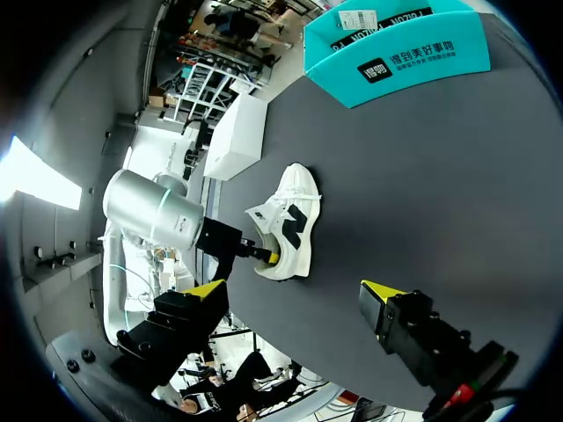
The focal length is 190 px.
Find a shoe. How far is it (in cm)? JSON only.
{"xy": [284, 220], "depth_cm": 40.3}
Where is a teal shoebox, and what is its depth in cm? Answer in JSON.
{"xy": [353, 70], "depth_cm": 26.5}
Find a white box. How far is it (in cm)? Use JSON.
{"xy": [235, 149], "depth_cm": 62.2}
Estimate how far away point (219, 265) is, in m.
0.31
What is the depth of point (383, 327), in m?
0.07
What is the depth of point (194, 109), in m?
3.73
